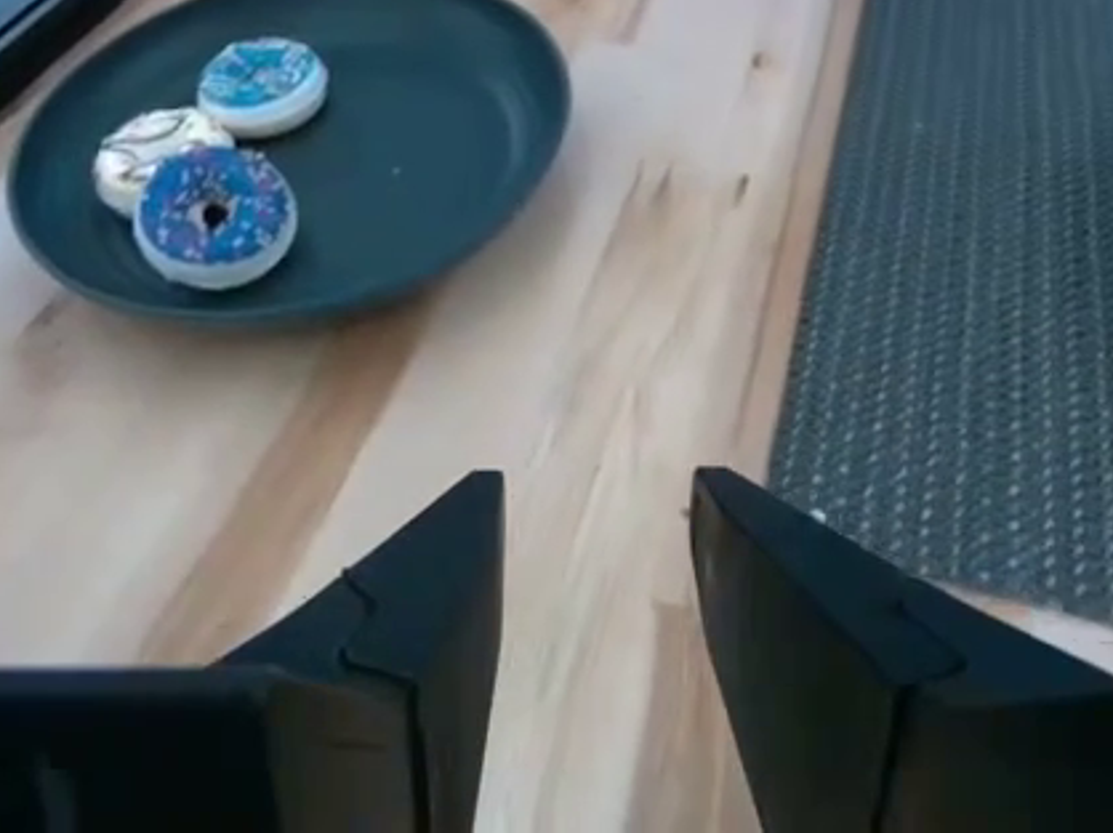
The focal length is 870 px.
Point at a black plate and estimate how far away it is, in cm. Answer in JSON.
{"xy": [440, 115], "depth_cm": 32.4}
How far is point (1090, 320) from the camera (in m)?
0.250
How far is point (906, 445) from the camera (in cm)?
22.8
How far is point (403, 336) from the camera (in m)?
0.266
